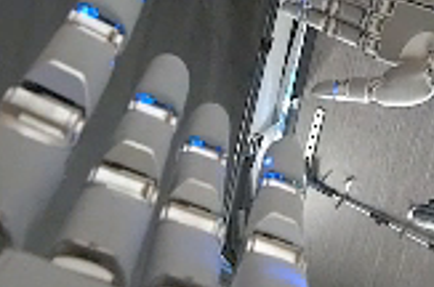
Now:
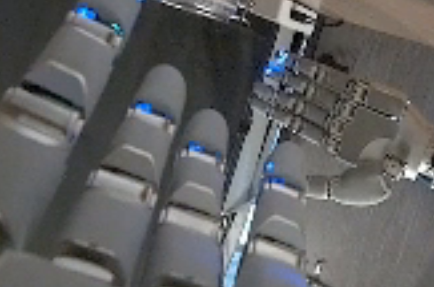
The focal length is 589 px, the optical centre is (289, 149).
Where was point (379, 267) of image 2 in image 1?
[418, 174]
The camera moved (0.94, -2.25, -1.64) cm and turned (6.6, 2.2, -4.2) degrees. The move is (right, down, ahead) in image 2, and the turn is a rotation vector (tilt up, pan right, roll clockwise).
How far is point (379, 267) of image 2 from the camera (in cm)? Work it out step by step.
Same point in image 1: (418, 174)
Lens distortion: small, but non-square pixels can throw off triangulation
Depth by eye ≈ 239.2 cm
